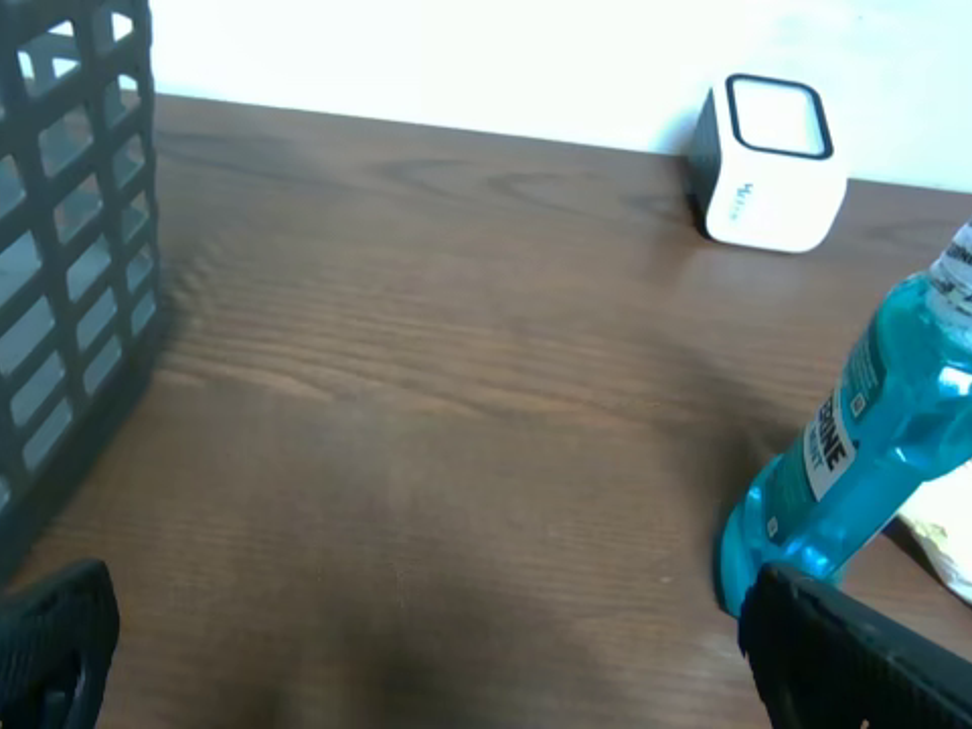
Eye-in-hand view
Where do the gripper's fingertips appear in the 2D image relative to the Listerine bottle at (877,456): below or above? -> below
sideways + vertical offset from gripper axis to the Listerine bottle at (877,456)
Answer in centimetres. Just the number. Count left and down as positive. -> (-13.2, 3.5)
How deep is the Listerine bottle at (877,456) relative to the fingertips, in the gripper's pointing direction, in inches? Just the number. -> 3.5
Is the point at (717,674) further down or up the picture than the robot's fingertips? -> down
